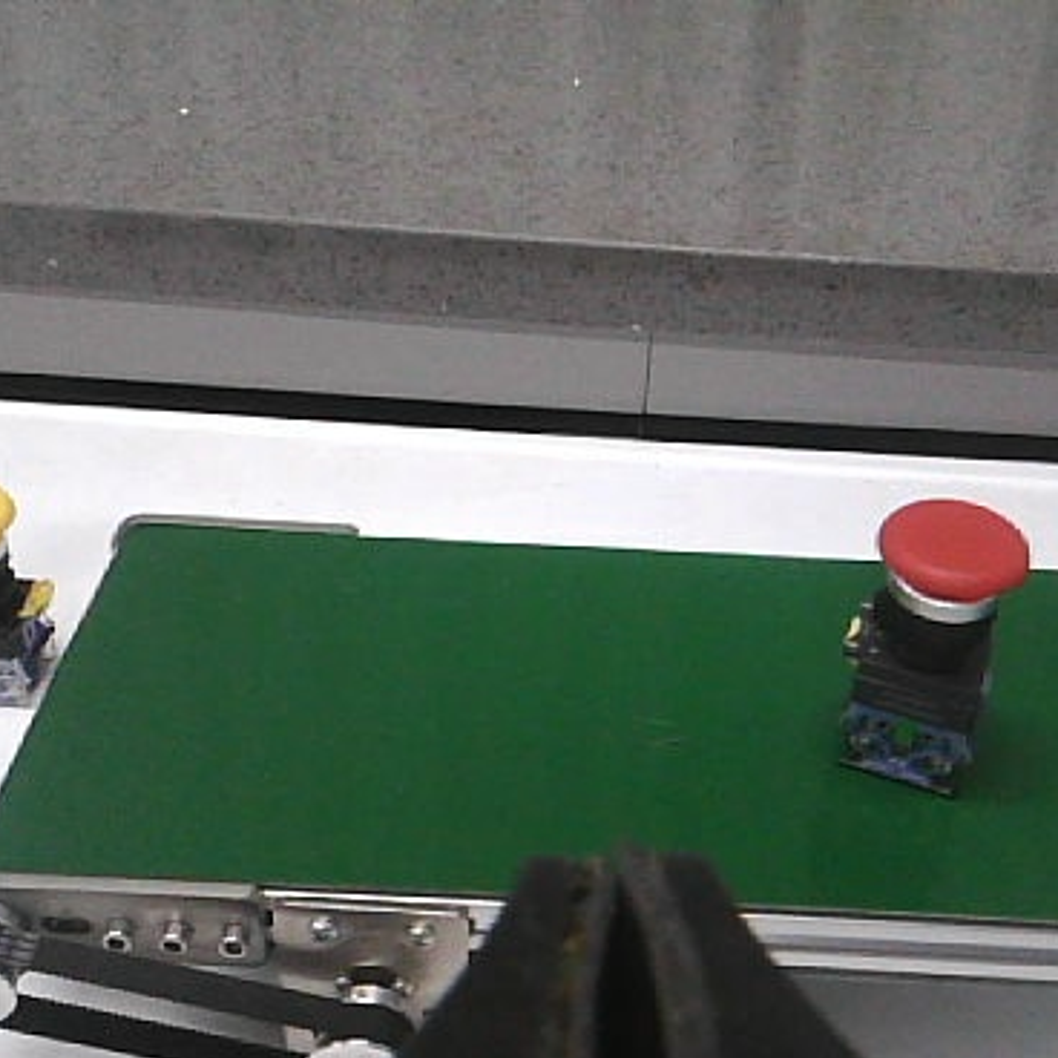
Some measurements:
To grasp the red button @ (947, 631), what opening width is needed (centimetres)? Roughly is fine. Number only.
4
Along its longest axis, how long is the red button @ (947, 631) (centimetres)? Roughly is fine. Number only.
8
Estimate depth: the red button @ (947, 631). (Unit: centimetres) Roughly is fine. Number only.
36
